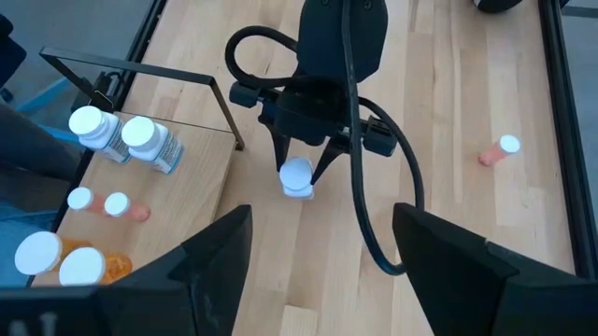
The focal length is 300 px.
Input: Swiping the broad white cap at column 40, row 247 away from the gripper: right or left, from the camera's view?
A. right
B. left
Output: B
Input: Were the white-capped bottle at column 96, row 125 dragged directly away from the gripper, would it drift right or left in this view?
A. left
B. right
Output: A
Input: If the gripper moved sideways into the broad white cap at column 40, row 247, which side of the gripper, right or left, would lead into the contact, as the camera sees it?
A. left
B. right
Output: A
